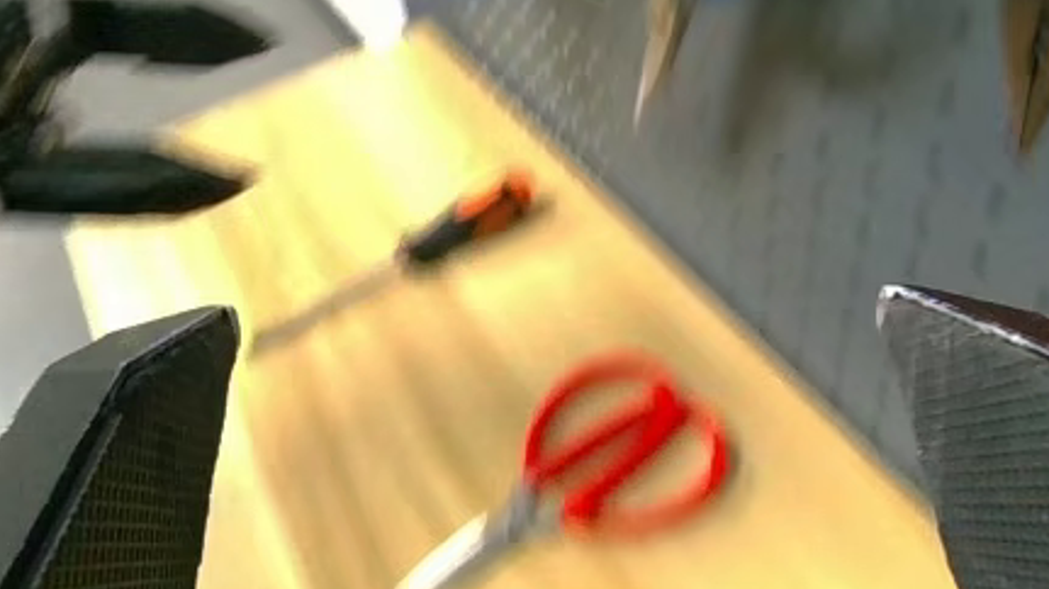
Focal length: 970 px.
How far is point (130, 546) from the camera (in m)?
0.073
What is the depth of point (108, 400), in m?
0.074
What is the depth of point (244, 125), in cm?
66.7
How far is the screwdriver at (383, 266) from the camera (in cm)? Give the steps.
Real size ≈ 17.0 cm
Opposite edges: (256, 334), (532, 189)
Size in pixels = √((532 - 256)² + (334 - 189)²) = 312 px
Distance from the camera = focal length · real size / size in pixels = 970 · 17.0 / 312 = 52.9 cm
